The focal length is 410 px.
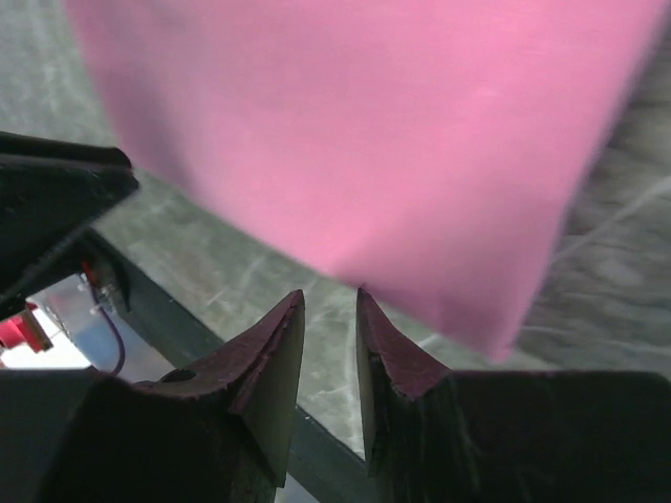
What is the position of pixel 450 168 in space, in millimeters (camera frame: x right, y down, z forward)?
(31, -23, 119)

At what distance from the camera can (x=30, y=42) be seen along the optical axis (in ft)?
0.88

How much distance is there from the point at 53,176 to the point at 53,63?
0.477 feet

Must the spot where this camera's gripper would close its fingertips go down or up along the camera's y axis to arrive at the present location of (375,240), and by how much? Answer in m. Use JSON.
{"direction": "up", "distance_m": 0.022}

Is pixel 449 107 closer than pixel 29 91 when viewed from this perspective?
Yes

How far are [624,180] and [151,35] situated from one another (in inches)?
7.49

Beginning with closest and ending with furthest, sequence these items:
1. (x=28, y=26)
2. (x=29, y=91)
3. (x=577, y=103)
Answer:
(x=577, y=103), (x=28, y=26), (x=29, y=91)

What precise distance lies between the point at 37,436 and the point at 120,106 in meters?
0.24

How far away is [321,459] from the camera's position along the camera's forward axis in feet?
0.99

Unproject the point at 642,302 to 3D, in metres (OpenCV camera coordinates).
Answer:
(0.078, 0.014, 0.107)

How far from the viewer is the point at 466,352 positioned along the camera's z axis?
6.17 inches

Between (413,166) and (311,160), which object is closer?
(413,166)

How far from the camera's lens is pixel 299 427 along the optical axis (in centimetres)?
29.9

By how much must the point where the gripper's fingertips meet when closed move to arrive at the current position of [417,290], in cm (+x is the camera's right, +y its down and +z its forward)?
(3.2, -0.3, 0.1)

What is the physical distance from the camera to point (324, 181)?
0.510ft

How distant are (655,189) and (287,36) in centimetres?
11.4

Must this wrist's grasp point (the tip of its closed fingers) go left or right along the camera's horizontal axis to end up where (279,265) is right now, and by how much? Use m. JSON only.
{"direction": "left", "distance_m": 0.027}

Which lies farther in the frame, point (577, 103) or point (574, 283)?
point (574, 283)

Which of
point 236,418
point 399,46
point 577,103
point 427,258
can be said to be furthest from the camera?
point 427,258

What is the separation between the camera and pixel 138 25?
0.598 feet

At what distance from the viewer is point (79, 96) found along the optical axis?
0.26 metres

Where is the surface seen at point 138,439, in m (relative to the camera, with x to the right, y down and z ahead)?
(-0.020, 0.019, 0.041)

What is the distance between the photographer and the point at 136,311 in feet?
1.37

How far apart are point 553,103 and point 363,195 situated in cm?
6.8

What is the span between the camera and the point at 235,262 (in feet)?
0.78

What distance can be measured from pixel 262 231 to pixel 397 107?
10.0 cm

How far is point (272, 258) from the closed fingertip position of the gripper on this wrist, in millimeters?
71
